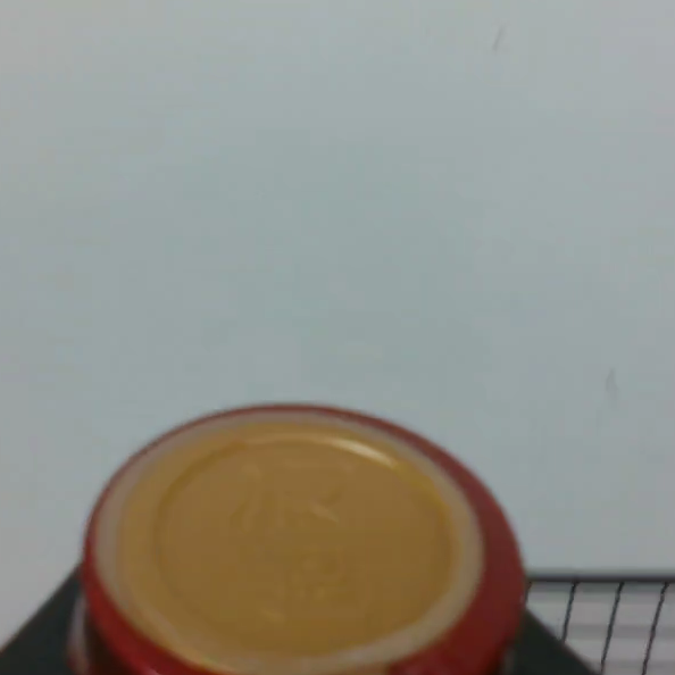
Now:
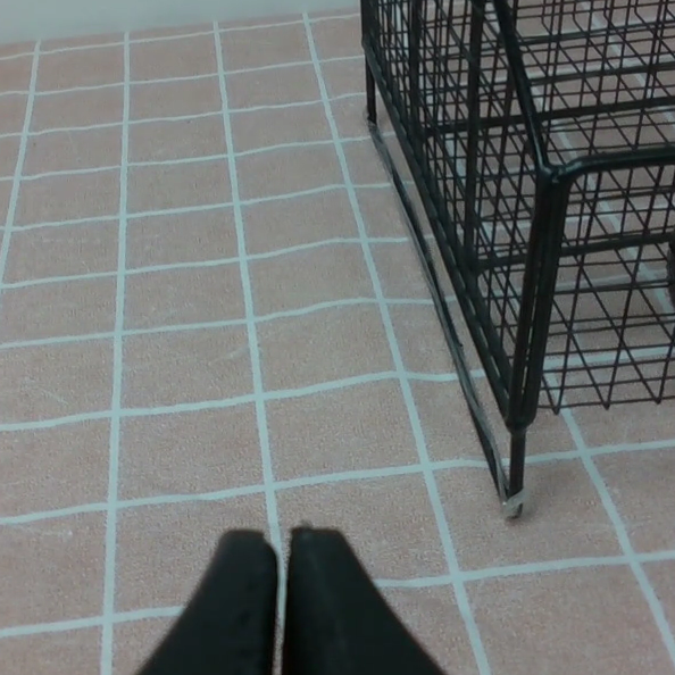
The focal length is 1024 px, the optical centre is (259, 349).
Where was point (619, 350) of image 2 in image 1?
out of view
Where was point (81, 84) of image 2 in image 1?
out of view
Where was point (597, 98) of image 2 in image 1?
out of view
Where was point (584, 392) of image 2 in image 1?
out of view
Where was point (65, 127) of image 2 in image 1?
out of view
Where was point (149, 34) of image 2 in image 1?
out of view
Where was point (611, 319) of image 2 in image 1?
out of view
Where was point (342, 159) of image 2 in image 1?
out of view
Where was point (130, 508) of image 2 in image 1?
out of view
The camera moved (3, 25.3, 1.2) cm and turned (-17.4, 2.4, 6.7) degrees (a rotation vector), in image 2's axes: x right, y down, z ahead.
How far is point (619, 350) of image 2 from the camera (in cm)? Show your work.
Match in image 1: out of view, so can't triangulate
Depth ≈ 33.2 cm
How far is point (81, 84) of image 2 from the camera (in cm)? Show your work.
Match in image 1: out of view, so can't triangulate
Depth ≈ 52.9 cm
